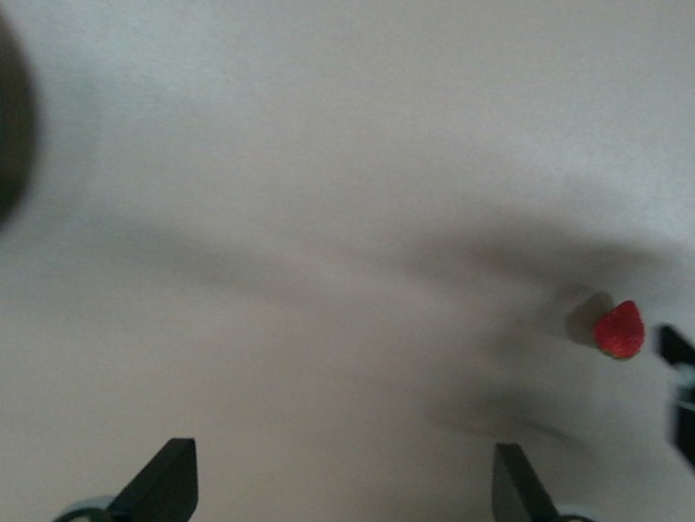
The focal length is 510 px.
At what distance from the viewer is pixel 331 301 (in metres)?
0.332

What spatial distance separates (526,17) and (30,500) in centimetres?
46.6

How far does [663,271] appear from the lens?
32.0cm

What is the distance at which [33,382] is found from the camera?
1.149 ft

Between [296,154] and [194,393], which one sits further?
[194,393]

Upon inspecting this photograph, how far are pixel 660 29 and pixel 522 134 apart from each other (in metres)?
0.100

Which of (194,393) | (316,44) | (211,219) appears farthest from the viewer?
(194,393)

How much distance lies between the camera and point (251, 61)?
1.001 feet

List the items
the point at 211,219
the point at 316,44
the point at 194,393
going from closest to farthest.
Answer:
the point at 316,44, the point at 211,219, the point at 194,393

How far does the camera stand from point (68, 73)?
1.015 feet

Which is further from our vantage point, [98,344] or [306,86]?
[98,344]

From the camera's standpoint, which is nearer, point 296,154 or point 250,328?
point 296,154

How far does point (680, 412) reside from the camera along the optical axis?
231 millimetres

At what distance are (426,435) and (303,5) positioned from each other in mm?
287

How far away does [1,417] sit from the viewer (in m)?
0.356

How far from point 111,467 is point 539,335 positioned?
0.315m

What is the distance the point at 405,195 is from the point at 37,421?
0.296 metres

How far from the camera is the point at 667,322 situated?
12.87 inches

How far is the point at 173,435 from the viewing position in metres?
0.355

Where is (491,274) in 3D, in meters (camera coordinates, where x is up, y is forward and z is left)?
(-0.009, 0.325, -0.094)

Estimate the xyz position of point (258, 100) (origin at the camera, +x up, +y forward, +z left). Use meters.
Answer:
(0.096, 0.309, 0.053)

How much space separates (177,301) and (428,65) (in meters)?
0.217

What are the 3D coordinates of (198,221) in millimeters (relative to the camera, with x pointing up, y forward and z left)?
(24, 325, 93)
